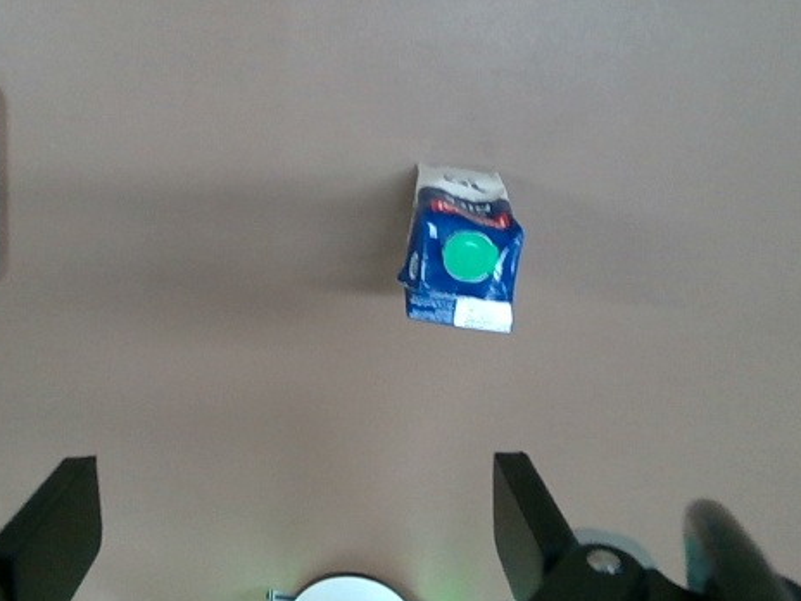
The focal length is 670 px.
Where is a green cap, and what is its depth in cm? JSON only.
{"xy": [468, 249], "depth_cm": 44.0}
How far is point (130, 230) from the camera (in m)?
0.660
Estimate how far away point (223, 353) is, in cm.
67.8
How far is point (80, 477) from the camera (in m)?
0.139
